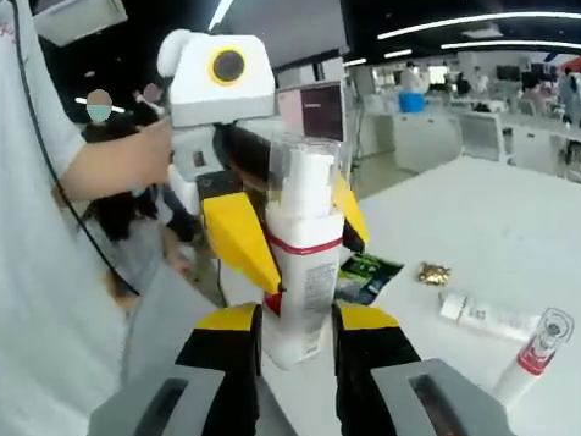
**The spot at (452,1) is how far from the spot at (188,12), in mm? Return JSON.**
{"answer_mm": 4012}

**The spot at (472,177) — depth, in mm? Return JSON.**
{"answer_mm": 791}

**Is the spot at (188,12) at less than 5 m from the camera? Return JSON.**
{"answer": true}

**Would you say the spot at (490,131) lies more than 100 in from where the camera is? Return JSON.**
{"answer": false}

